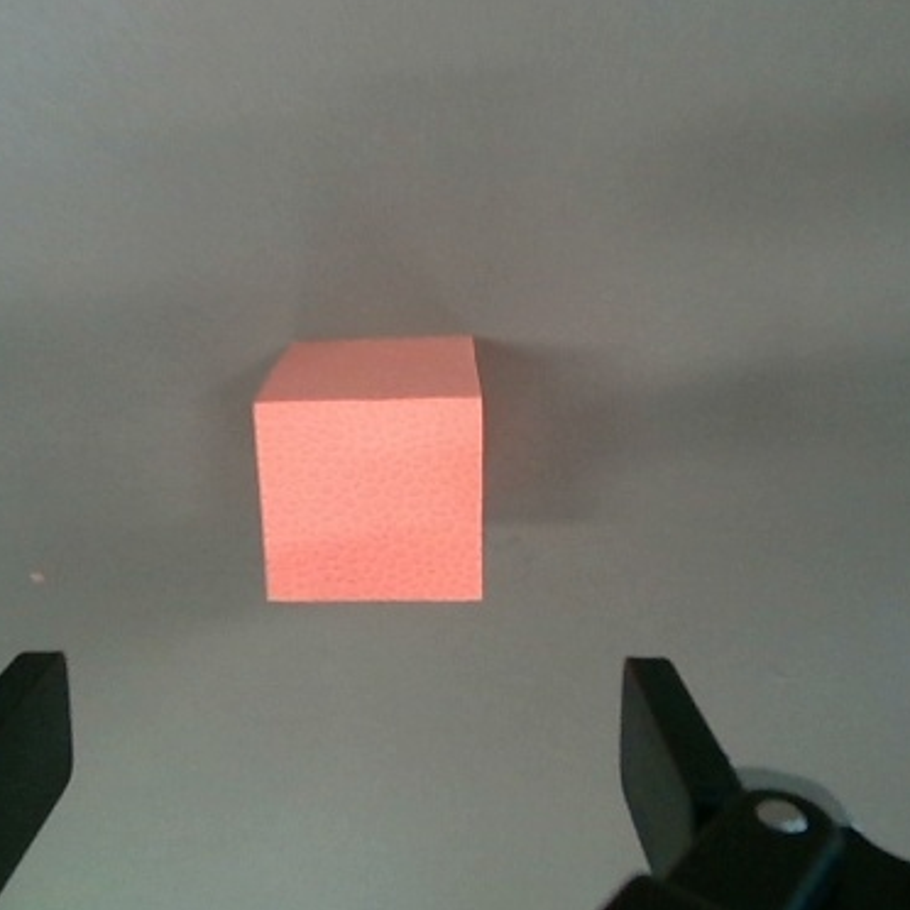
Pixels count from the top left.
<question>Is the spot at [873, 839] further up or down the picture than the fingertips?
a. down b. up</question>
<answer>a.</answer>
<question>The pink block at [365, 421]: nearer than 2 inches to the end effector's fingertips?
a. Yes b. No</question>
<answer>b.</answer>
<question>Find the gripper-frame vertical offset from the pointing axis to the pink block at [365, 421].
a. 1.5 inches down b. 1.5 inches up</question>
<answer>b.</answer>
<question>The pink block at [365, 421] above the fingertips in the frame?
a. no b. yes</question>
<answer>b.</answer>
